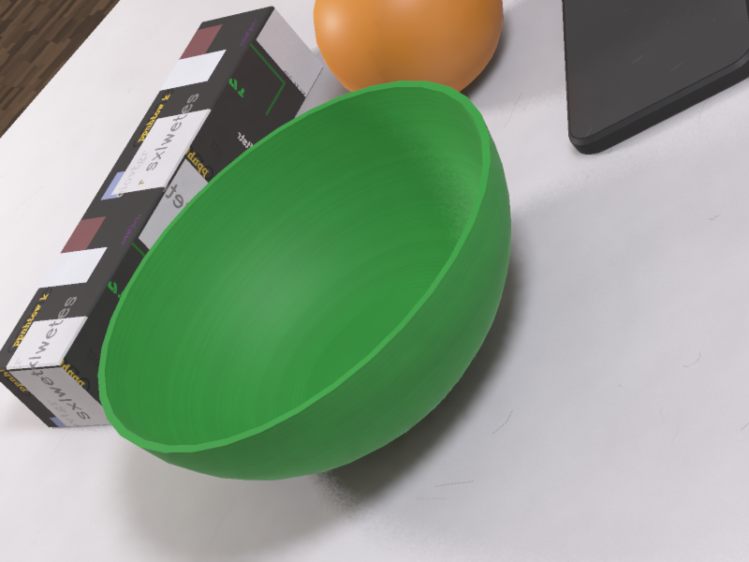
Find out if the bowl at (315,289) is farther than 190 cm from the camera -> no
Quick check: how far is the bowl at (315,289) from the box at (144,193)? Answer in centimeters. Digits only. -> 11.0
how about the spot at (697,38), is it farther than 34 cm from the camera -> yes
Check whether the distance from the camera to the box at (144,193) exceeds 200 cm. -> no
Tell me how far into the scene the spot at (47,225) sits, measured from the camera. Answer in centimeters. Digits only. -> 105.1
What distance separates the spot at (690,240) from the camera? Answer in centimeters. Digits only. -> 75.8
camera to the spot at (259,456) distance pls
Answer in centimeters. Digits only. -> 73.4
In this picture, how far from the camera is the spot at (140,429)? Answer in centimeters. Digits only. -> 78.9
